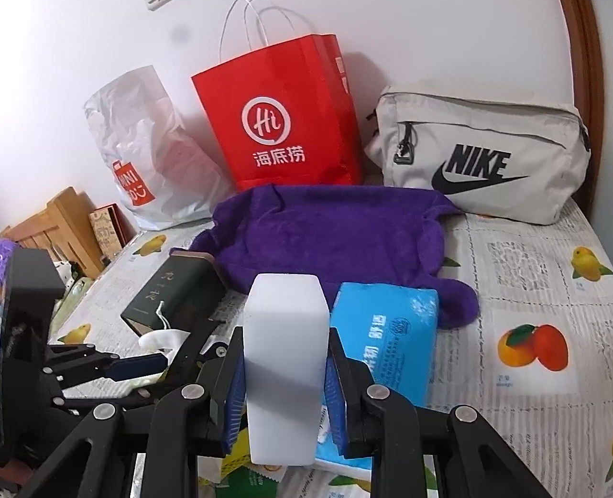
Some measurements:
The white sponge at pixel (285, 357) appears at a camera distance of 3.8 in.
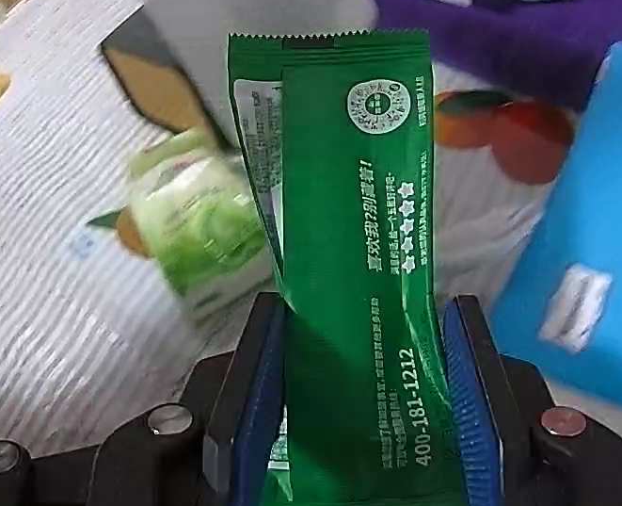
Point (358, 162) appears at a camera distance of 5.3 in.
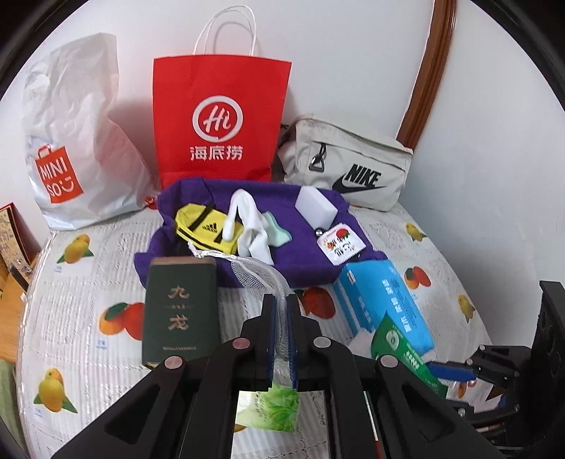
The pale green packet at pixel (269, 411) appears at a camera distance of 6.6 in.
